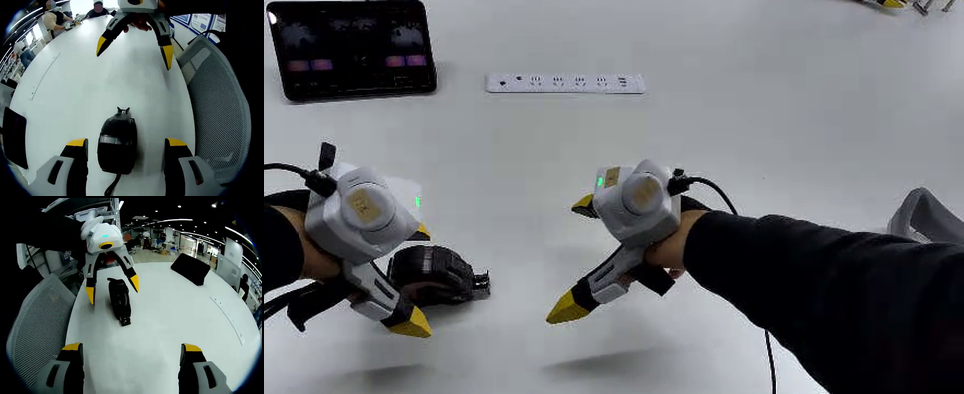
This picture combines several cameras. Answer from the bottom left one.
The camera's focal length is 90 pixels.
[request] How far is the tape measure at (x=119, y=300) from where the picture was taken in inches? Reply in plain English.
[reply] It's about 8.1 inches away.
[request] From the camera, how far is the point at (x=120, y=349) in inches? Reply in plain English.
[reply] Looks like 6.7 inches.
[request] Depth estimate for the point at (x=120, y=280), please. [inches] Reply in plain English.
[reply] About 9.0 inches.
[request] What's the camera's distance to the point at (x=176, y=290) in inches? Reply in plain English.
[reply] 12.3 inches or so.
